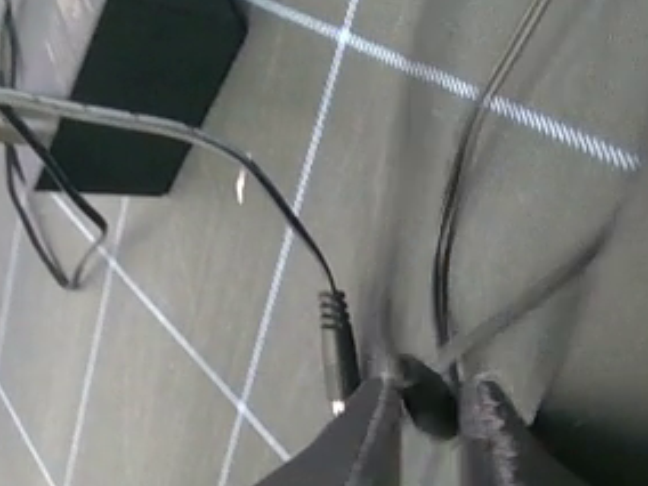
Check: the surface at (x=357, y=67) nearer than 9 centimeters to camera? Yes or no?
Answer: No
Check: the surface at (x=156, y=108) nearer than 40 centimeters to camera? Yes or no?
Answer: Yes
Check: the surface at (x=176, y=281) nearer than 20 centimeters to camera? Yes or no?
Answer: No
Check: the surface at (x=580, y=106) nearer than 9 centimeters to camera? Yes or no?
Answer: No
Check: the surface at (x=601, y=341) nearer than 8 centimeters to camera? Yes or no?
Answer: No
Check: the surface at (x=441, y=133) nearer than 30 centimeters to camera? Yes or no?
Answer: Yes
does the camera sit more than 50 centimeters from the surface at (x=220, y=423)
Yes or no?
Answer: No
